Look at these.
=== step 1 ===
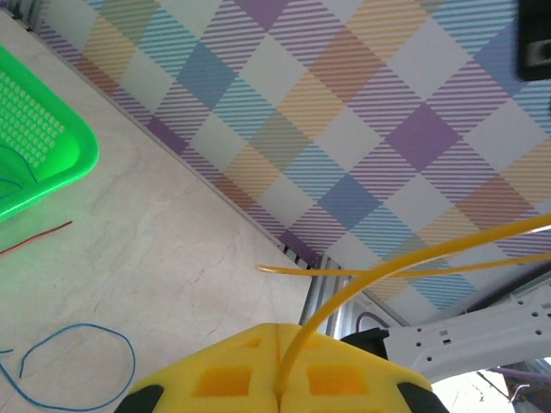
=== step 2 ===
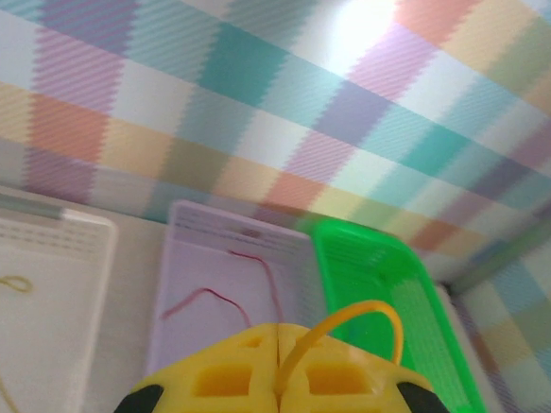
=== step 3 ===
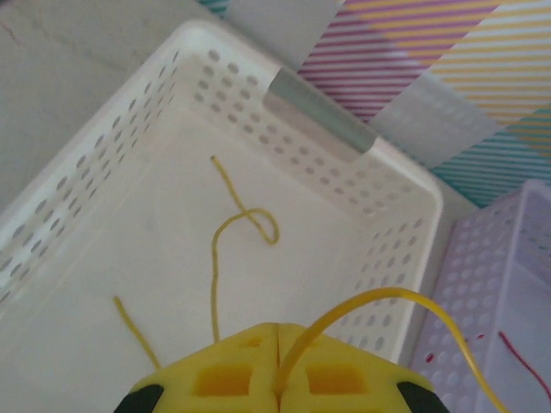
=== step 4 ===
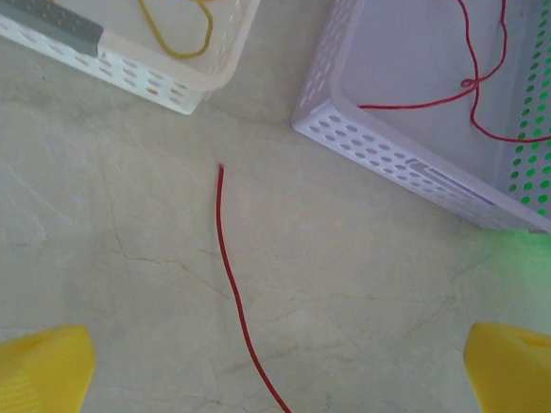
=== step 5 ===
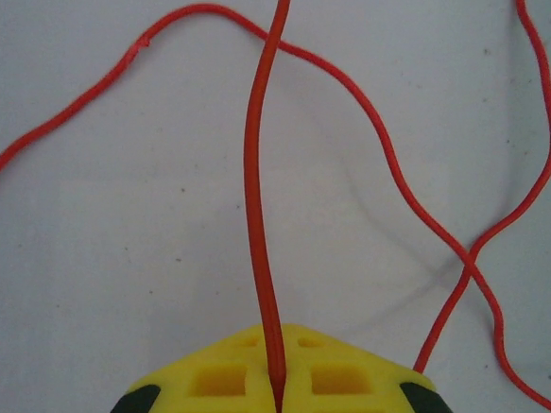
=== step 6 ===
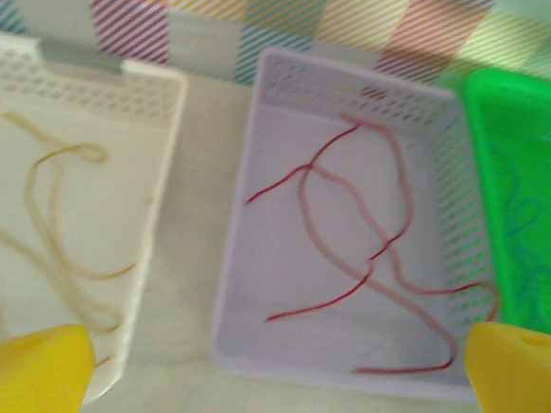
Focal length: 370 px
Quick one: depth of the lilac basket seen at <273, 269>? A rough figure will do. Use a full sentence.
In this image, the depth of the lilac basket seen at <273, 269> is roughly 382 mm.
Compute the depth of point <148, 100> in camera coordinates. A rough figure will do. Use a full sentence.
The range from the camera to point <148, 100> is 393 mm.
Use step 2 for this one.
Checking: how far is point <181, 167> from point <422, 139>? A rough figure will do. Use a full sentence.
distance from point <181, 167> to point <422, 139> is roughly 378 mm
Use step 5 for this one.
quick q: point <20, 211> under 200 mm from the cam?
yep
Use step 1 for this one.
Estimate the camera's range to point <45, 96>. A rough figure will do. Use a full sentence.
The picture puts point <45, 96> at a depth of 419 mm.
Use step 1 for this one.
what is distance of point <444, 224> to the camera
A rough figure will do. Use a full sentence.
Measured from the camera, point <444, 224> is 679 mm away.
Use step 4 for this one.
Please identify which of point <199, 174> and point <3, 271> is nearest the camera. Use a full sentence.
Of point <3, 271> and point <199, 174>, the one nearer the lens is point <3, 271>.
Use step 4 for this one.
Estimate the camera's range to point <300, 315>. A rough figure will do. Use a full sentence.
The distance between the camera and point <300, 315> comes out to 290 mm.
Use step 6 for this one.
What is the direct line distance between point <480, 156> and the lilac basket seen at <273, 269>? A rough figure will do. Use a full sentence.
A string stretched from point <480, 156> to the lilac basket seen at <273, 269> would measure 249 mm.
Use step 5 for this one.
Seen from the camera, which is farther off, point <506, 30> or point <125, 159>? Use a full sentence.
Comparing point <506, 30> with point <125, 159>, the object at greater depth is point <506, 30>.
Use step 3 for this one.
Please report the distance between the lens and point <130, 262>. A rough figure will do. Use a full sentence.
In camera coordinates, point <130, 262> has a depth of 248 mm.
